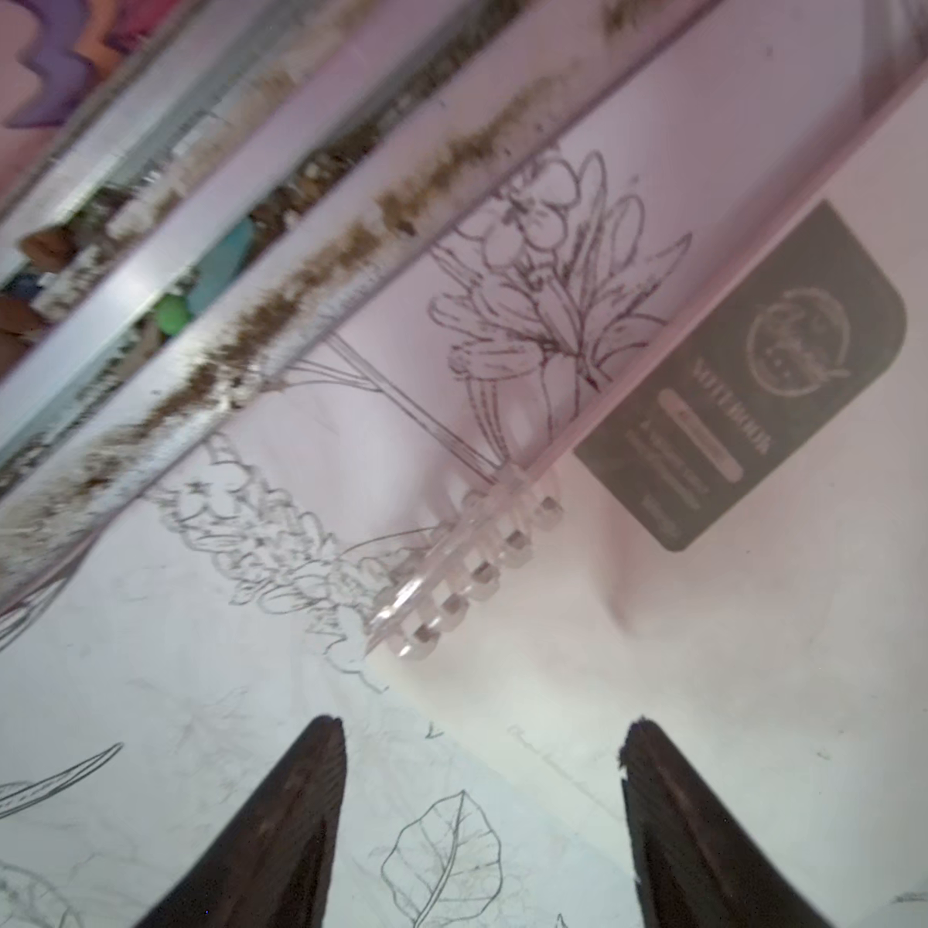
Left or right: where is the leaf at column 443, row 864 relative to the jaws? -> left
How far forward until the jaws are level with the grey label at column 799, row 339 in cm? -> approximately 3.3 centimeters
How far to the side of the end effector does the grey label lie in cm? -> right by 5.8 centimeters
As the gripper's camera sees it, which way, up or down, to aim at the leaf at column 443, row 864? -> down
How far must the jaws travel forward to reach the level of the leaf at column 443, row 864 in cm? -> approximately 1.6 centimeters
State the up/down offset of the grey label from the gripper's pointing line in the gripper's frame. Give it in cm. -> up by 6.2 centimeters
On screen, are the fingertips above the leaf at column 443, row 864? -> yes
